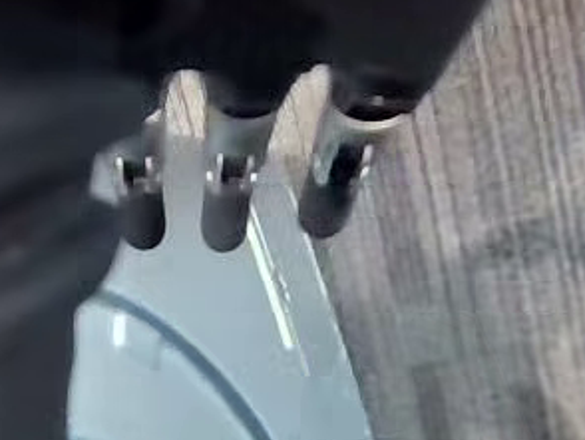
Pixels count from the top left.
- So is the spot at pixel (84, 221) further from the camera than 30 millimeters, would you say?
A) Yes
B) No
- A
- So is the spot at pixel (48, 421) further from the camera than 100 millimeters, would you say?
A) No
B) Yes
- A
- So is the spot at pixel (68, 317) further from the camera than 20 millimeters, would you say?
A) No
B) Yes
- B
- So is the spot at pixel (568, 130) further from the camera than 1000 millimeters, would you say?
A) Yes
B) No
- B
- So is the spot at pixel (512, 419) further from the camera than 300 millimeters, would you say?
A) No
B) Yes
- B
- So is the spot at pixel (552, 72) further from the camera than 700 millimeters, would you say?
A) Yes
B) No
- B
